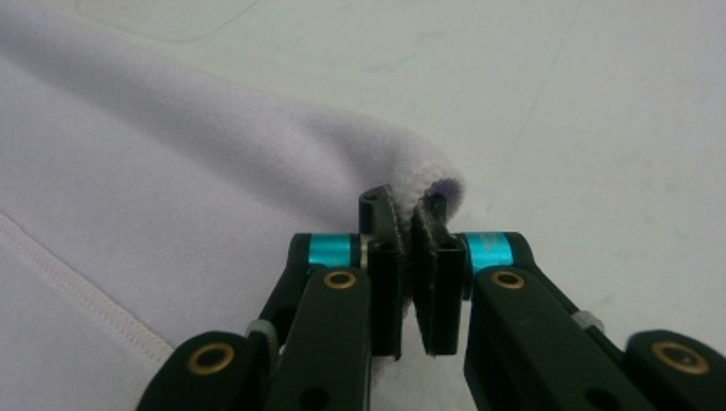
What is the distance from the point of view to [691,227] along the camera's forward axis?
0.484 ft

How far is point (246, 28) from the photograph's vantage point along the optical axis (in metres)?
0.252

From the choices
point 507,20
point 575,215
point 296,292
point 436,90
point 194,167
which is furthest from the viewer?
point 507,20

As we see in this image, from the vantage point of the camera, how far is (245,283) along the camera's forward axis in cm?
14.5

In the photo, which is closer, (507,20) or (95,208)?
(95,208)

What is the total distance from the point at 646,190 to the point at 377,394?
13.6 centimetres

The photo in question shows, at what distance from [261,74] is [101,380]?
0.548ft

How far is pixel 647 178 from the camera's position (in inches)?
6.38

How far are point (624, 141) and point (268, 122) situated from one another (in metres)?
0.161

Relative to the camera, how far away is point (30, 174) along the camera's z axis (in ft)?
0.610

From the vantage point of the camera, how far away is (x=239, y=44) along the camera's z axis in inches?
9.50

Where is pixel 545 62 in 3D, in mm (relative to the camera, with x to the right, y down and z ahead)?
(101, -79, 211)

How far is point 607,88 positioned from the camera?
19.6 cm

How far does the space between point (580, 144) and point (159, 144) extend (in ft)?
0.656

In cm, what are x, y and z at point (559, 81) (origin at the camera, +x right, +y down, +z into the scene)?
(10.4, -6.5, 20.1)

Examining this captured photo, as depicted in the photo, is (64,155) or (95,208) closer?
(95,208)

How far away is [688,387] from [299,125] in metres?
0.146

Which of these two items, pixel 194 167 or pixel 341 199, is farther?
pixel 194 167

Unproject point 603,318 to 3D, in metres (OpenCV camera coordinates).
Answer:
(0.082, 0.038, 0.129)

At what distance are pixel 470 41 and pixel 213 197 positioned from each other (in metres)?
0.170

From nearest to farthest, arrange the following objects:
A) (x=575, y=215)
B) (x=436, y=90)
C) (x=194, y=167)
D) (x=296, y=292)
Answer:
1. (x=296, y=292)
2. (x=575, y=215)
3. (x=194, y=167)
4. (x=436, y=90)

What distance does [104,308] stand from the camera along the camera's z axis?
0.142 metres

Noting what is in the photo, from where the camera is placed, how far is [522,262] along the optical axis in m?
0.080
